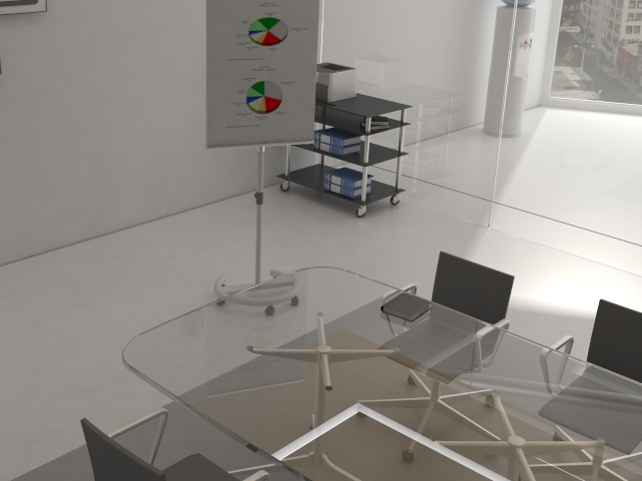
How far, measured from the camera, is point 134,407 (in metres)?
4.49

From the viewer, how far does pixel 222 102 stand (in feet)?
16.6

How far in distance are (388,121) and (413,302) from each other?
10.6 ft

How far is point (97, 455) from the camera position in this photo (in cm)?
299

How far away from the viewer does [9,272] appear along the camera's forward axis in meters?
5.89

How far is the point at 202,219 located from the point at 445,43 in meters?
2.35

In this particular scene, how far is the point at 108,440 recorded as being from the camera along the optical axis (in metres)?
2.88

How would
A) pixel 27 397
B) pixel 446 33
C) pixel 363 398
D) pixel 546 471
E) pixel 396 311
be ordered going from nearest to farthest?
1. pixel 546 471
2. pixel 363 398
3. pixel 396 311
4. pixel 27 397
5. pixel 446 33

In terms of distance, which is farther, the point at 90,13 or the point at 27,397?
the point at 90,13

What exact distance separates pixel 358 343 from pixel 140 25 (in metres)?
3.54

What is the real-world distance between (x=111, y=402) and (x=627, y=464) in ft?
8.50

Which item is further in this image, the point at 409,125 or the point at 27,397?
the point at 409,125

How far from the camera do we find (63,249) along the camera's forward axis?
20.6 ft

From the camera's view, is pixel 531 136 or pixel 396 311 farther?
pixel 531 136

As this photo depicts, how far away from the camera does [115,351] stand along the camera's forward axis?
4996 mm

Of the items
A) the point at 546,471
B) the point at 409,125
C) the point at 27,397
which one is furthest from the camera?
the point at 409,125

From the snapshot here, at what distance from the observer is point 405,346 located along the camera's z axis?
369 centimetres

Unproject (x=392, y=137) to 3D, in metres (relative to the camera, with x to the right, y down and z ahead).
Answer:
(0.61, -0.88, 7.46)

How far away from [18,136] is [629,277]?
4.30 metres

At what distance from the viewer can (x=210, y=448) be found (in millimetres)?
4189

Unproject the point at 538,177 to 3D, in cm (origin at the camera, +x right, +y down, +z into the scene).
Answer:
(164, -48, 663)

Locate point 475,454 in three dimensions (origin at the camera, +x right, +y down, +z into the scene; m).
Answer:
(0.52, 0.72, 3.02)

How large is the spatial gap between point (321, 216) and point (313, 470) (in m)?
4.34
